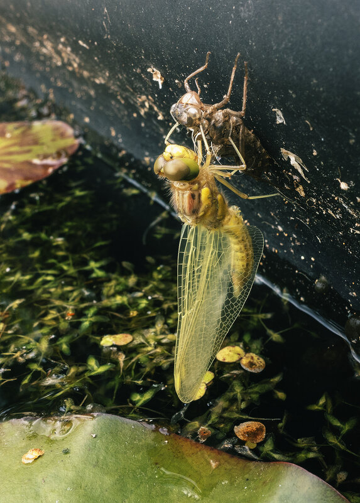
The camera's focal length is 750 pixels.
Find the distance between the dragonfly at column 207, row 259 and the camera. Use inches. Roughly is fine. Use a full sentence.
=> The depth of the dragonfly at column 207, row 259 is 5 inches.
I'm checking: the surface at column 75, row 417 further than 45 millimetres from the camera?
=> Yes
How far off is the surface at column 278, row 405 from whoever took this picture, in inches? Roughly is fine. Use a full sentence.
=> The range from the camera to the surface at column 278, row 405 is 4 inches.
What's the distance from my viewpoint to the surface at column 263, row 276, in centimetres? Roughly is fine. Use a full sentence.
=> The distance from the camera to the surface at column 263, row 276 is 14 centimetres.
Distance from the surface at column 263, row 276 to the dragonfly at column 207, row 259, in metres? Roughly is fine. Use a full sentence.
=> distance from the dragonfly at column 207, row 259 to the surface at column 263, row 276 is roughly 0.02 metres
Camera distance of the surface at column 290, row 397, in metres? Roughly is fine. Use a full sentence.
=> The camera is separated from the surface at column 290, row 397 by 0.11 metres.
